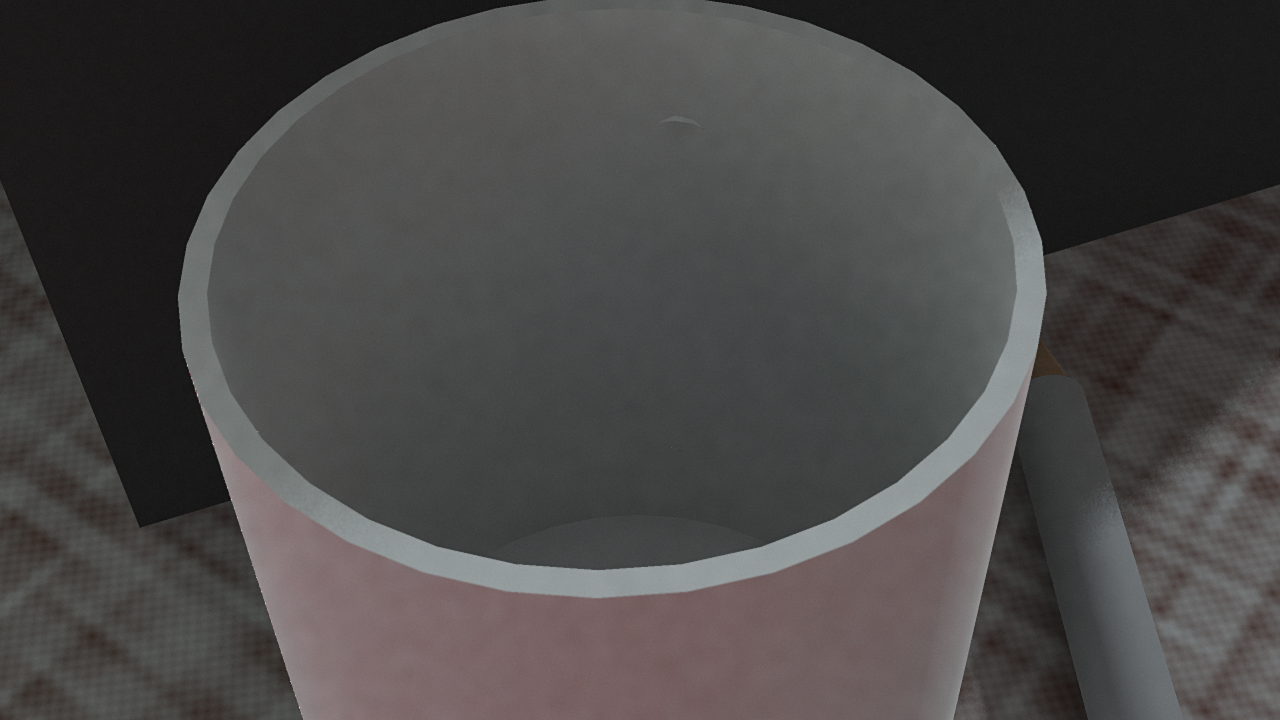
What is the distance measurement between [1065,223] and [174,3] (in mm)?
181

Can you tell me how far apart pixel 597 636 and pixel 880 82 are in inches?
3.21

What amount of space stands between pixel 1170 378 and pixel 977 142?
13.6cm

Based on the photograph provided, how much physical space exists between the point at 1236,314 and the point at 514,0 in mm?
160

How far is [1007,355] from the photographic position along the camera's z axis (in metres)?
0.16

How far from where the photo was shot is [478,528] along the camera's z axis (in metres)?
0.27

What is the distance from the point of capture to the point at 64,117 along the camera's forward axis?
0.23m

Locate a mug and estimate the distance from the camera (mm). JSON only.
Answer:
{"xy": [617, 370], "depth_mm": 254}

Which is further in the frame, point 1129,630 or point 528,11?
point 1129,630

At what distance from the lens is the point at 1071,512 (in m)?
0.27

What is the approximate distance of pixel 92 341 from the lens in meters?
0.25

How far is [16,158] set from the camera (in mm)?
227

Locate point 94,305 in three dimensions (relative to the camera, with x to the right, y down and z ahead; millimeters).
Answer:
(-83, -8, 249)

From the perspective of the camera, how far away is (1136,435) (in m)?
0.30

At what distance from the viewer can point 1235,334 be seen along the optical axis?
0.31 meters

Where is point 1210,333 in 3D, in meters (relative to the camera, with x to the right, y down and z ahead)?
(0.109, -0.005, 0.313)

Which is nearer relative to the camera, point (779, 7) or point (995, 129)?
point (779, 7)

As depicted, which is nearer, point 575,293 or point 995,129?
point 575,293
